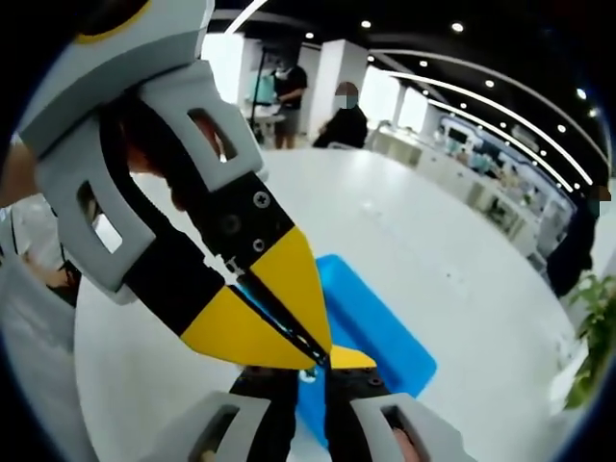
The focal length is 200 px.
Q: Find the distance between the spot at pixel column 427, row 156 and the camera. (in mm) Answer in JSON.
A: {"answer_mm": 2010}
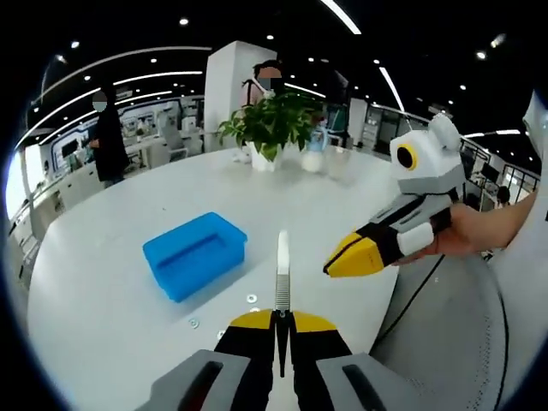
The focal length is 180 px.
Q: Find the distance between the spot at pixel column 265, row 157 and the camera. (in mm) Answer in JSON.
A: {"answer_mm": 676}
